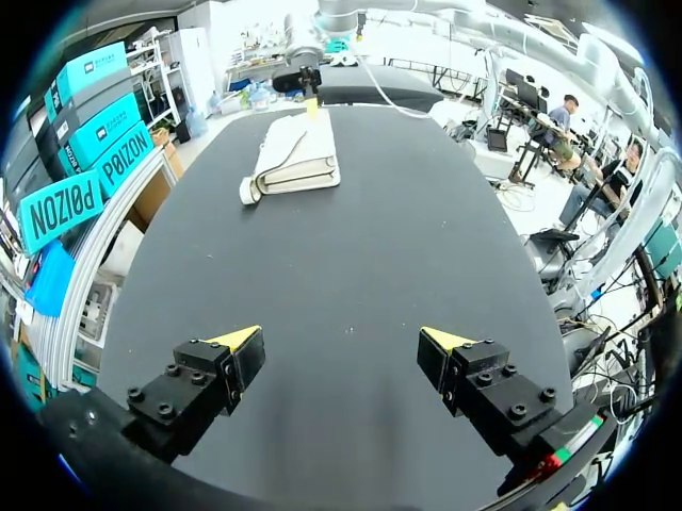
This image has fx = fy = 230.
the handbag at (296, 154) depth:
0.34m.
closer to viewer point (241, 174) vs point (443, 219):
Point (443, 219).
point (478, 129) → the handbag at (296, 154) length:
1.87m.
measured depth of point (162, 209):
0.37m.
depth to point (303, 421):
0.17m.
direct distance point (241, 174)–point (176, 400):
0.46m.
